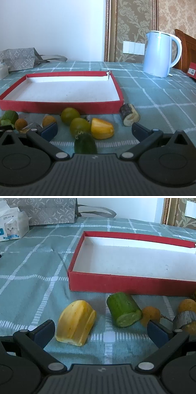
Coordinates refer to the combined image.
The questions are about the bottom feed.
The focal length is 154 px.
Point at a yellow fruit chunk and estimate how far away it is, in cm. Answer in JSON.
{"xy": [75, 322], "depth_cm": 14.8}
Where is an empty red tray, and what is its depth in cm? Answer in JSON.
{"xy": [152, 287], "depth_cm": 21.1}
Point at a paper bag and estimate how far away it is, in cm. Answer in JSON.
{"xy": [41, 207], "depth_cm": 46.7}
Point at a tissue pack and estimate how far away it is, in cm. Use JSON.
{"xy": [4, 228], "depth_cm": 36.6}
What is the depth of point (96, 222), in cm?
53.9
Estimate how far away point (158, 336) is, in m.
0.112
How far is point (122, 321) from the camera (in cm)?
16.0
